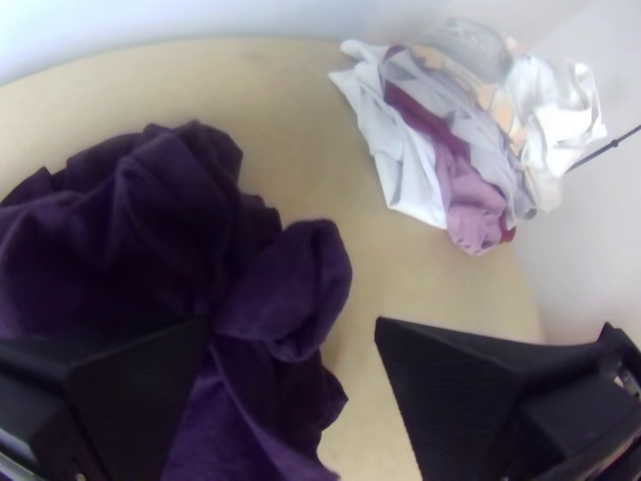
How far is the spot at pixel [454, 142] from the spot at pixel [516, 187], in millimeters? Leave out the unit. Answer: 93
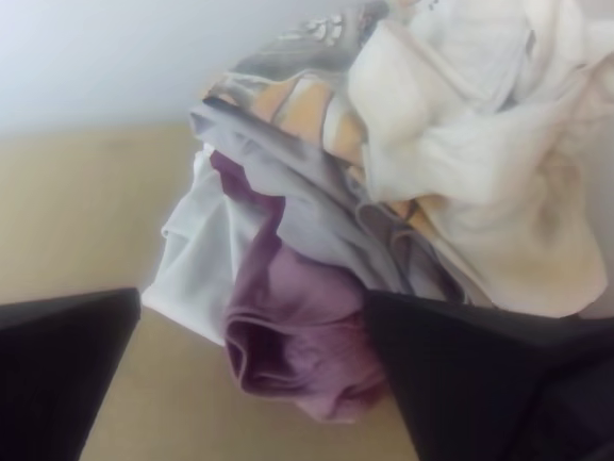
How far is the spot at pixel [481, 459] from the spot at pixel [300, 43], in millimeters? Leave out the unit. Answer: 243
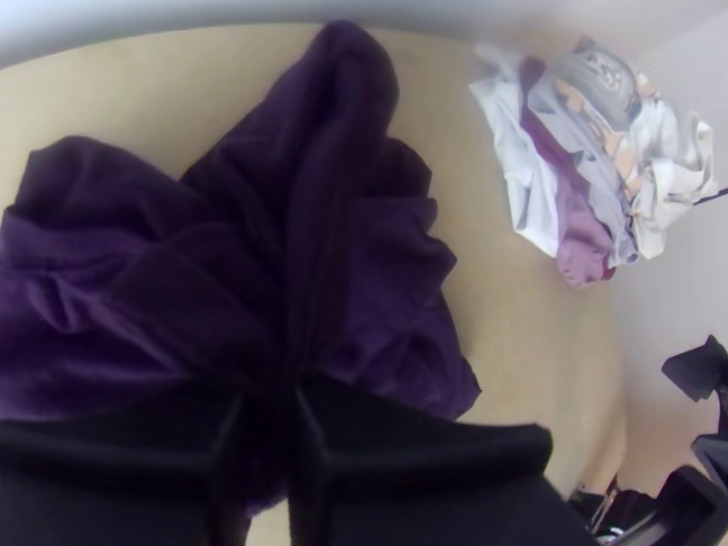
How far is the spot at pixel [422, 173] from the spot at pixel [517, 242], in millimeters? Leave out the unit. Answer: 179
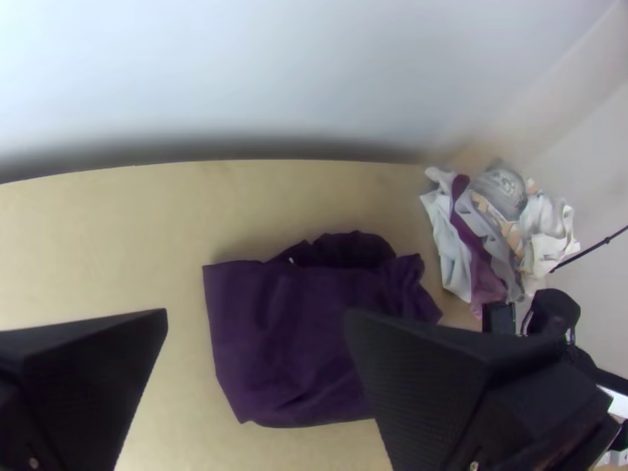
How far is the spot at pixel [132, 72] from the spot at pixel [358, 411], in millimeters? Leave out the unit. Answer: 502
